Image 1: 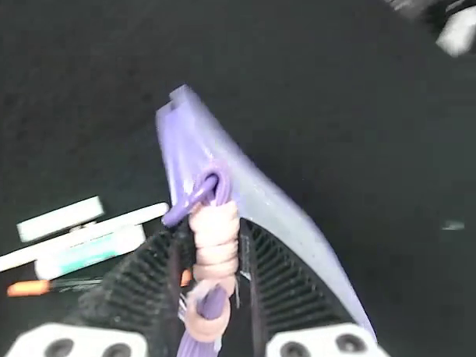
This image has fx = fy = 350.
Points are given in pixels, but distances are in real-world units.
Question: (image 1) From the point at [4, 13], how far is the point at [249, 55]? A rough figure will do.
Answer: 9 inches

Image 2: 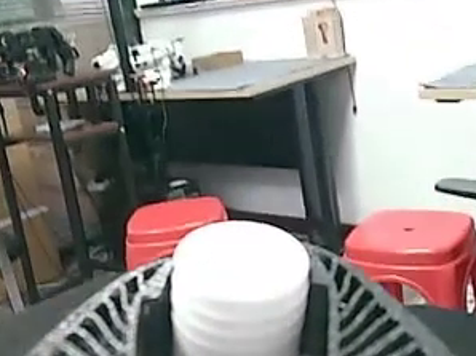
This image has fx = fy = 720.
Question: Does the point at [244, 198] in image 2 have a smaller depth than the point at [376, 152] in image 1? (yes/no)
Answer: no

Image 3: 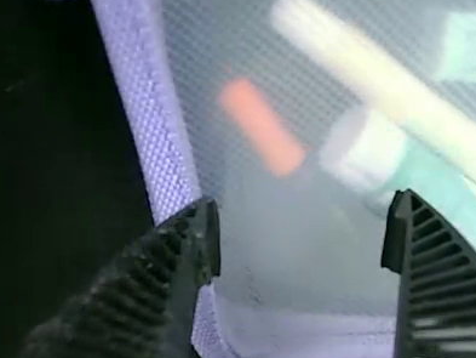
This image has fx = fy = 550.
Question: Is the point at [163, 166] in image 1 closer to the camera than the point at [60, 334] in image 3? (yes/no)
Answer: no

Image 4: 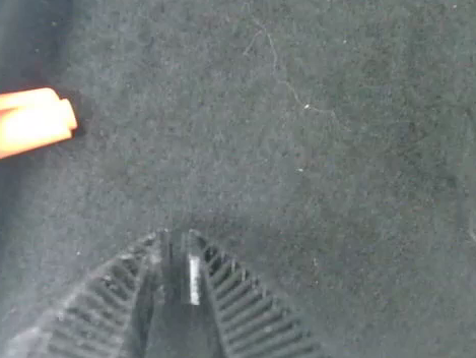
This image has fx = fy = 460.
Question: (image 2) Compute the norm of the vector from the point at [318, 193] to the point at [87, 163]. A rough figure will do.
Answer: 30 inches

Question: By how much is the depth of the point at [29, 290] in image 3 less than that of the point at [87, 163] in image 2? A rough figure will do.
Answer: 89 inches

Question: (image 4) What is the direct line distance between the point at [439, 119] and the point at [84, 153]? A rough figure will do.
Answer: 5 inches

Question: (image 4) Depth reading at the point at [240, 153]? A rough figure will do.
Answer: 6 inches

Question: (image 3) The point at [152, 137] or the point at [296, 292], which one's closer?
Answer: the point at [152, 137]

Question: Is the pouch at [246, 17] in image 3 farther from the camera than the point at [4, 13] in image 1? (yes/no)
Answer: no

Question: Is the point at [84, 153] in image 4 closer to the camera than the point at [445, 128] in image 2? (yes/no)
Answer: yes

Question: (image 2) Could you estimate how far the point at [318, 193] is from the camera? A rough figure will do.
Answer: 94 inches

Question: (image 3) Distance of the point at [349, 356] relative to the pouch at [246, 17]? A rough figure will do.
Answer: 4 inches

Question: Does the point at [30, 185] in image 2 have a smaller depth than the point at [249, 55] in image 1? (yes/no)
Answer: no

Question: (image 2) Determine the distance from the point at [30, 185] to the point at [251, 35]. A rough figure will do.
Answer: 36 inches

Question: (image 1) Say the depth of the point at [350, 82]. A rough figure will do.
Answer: 15 inches

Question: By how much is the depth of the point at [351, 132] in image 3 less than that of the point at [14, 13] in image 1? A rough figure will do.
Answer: 7 inches

